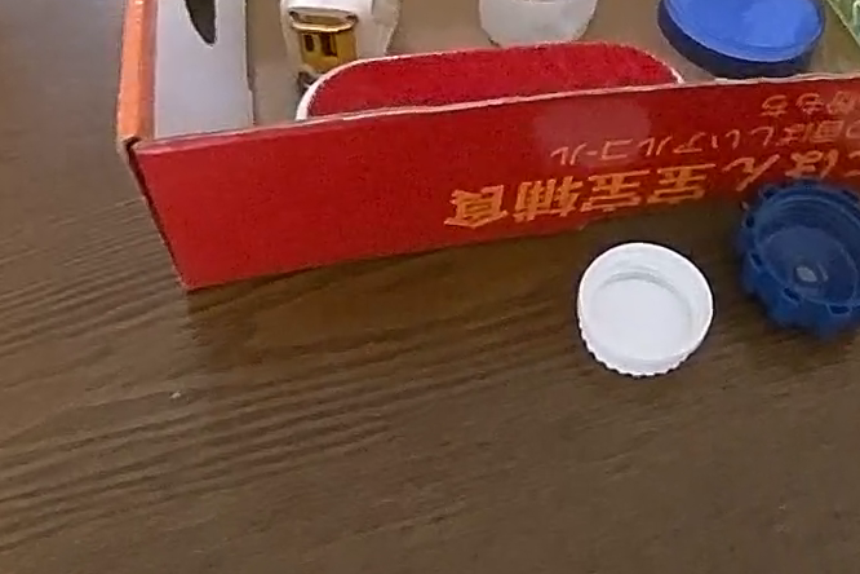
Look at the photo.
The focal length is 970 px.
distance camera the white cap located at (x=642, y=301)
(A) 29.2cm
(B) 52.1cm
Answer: A
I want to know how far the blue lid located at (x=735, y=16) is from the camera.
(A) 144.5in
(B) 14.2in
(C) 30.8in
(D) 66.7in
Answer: B
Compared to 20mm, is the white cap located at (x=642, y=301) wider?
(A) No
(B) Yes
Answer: B
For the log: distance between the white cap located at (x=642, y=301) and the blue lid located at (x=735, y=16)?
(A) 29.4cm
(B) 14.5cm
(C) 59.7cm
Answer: B
